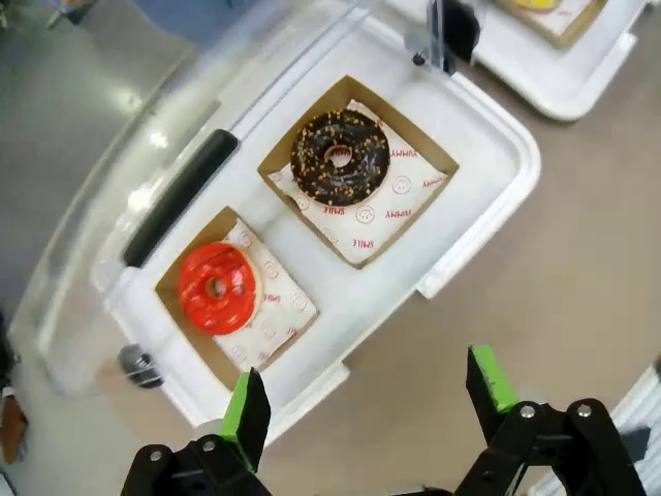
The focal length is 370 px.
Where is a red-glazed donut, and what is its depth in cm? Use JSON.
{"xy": [219, 284], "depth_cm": 36.1}
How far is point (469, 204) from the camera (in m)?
0.327
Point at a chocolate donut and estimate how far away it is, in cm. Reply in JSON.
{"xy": [338, 186], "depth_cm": 33.1}
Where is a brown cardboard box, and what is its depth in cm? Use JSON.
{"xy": [347, 90], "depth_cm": 34.0}
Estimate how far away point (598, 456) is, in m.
0.063
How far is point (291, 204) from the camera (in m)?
0.347
